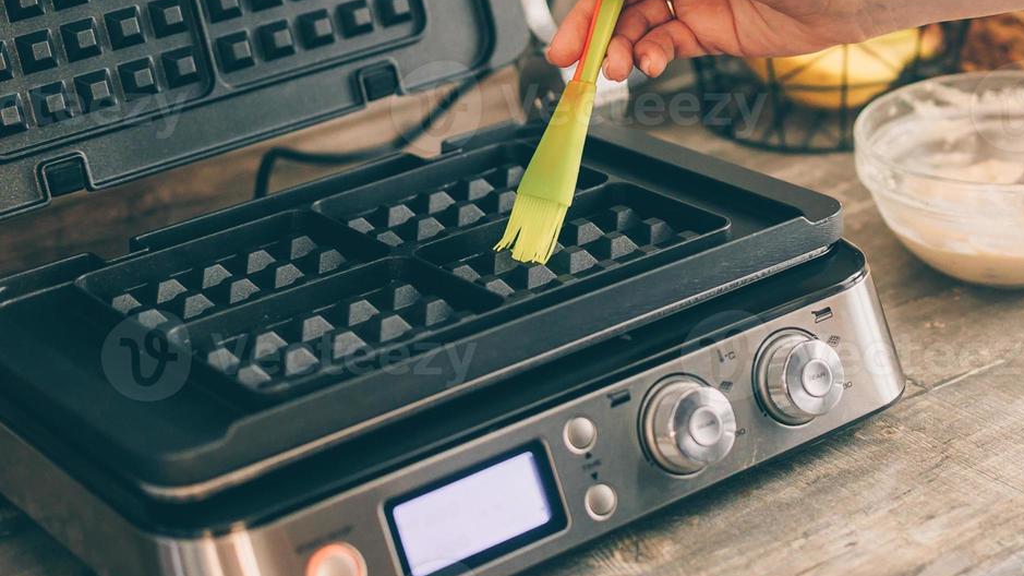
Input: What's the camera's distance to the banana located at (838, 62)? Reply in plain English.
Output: About 4.7 feet.
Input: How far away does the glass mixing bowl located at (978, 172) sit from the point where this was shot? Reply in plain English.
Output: 4.4 feet, roughly.
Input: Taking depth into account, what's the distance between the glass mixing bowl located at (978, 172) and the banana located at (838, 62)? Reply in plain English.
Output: Looks like 0.5 feet.
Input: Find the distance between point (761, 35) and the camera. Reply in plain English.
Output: 4.1 feet.
